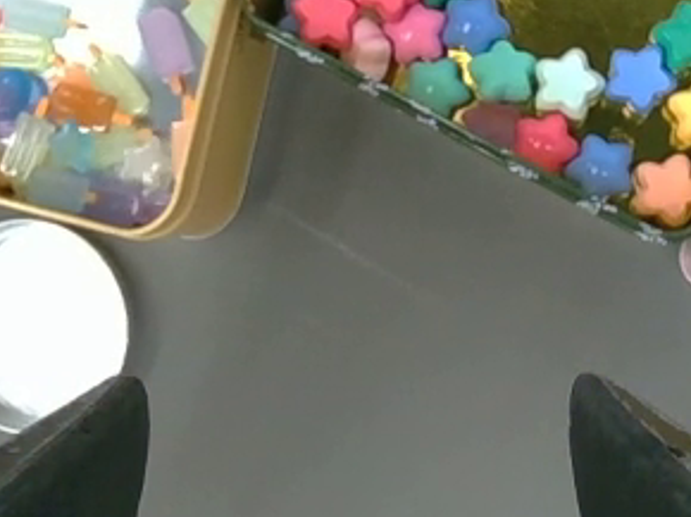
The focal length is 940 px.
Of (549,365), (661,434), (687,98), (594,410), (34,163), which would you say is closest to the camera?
(661,434)

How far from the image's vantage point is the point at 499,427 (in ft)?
1.137

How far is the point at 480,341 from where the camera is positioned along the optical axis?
1.141 ft

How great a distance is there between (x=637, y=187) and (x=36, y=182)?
23.0cm

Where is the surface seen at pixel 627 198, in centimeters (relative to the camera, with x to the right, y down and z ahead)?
(10.0, -2.1, 32.7)

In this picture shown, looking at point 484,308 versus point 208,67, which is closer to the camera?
point 208,67

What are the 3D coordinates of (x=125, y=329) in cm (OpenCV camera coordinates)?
(-8.7, 2.8, 37.3)

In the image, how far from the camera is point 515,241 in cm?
34.4

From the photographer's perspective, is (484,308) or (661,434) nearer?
(661,434)

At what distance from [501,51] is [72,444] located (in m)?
0.252

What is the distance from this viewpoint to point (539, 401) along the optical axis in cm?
34.3

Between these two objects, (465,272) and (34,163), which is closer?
(465,272)

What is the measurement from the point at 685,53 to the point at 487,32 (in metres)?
0.068

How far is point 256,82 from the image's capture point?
13.83 inches

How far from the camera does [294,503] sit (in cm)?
36.6

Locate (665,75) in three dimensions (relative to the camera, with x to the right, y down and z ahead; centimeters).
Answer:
(10.9, -6.3, 31.4)

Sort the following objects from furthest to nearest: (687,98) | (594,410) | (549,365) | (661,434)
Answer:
(549,365) → (687,98) → (594,410) → (661,434)

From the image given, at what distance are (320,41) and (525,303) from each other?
0.121m

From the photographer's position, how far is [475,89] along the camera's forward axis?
33.2 centimetres

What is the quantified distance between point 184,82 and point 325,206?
72 mm

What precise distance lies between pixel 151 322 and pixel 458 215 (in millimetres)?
131

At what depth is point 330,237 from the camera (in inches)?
14.22

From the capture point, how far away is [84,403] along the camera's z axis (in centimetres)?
12.9
